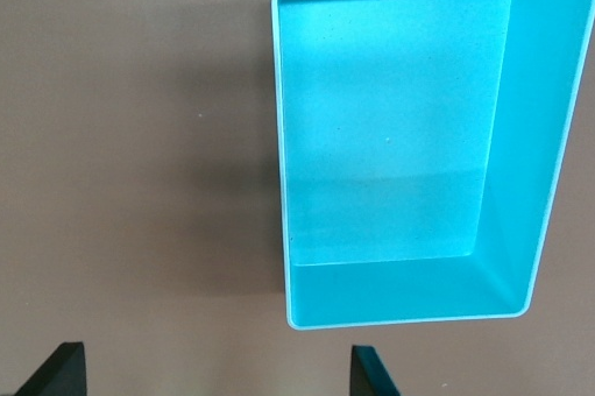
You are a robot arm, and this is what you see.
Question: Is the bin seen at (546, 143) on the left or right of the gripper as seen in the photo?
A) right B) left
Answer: A

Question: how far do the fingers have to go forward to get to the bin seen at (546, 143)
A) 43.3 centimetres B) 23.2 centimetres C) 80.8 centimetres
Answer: B

